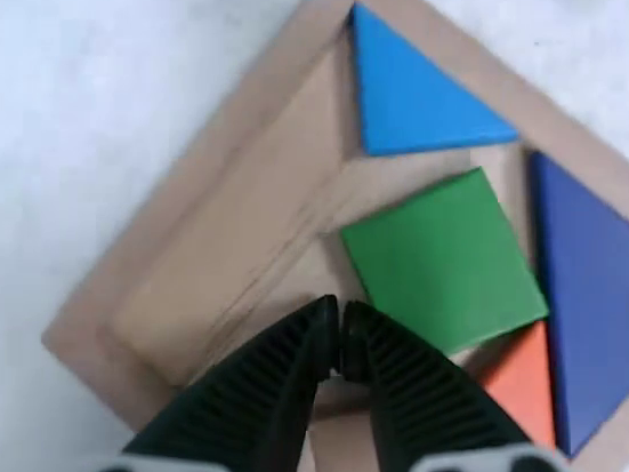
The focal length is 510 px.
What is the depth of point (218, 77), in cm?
13.1
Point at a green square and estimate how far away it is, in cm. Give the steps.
Location: (438, 261)
Edges: (411, 198), (476, 342)
Apparent size = sqrt((476 - 411)^2 + (342 - 198)^2) = 158 px
True size: about 3.8 cm
Distance = focal length * true size / apparent size = 510 * 3.8 / 158 = 12.3 cm
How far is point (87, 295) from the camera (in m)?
0.132
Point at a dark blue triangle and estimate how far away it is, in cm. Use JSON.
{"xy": [623, 301], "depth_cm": 11.9}
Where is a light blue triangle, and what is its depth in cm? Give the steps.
Location: (413, 108)
Edges: (369, 153), (438, 68)
Apparent size = sqrt((438 - 369)^2 + (153 - 68)^2) = 109 px
True size: about 2.5 cm
Distance = focal length * true size / apparent size = 510 * 2.5 / 109 = 11.7 cm
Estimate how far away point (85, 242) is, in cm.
13.3
